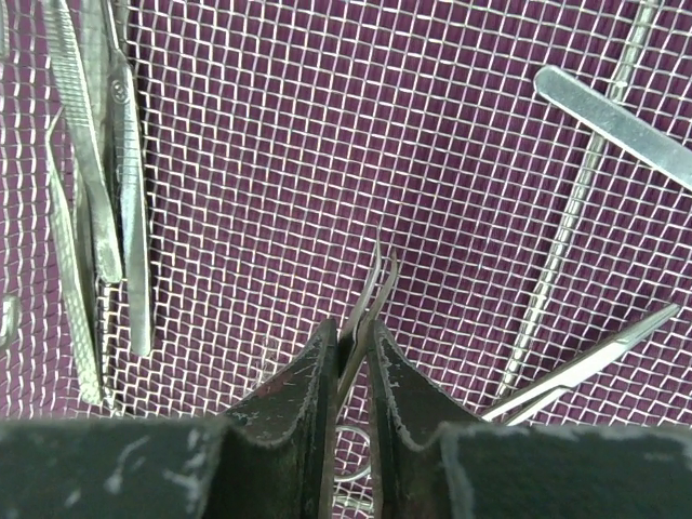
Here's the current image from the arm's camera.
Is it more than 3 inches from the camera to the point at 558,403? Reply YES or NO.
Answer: YES
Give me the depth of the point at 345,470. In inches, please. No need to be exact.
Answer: 7 inches
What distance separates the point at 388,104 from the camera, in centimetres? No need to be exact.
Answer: 14 centimetres
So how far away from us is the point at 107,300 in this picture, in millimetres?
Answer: 185 millimetres
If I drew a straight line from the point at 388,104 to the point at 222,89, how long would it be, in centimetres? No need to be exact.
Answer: 5 centimetres
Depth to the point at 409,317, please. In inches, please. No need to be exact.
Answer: 6 inches
